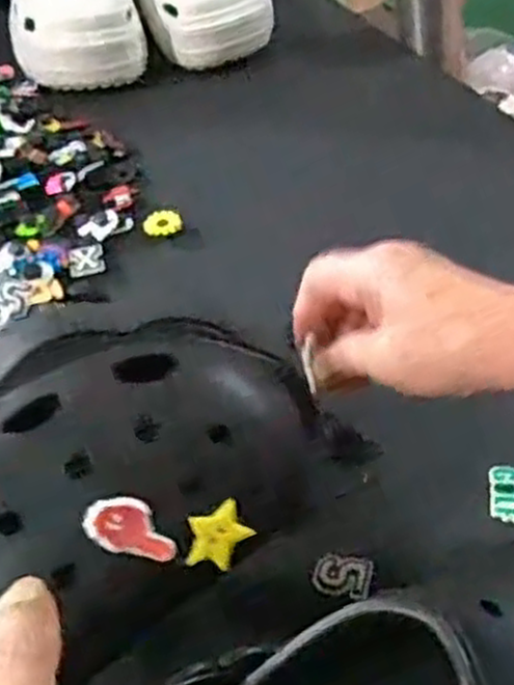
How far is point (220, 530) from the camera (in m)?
0.291
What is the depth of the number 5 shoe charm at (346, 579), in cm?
37.7
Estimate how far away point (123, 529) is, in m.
0.276
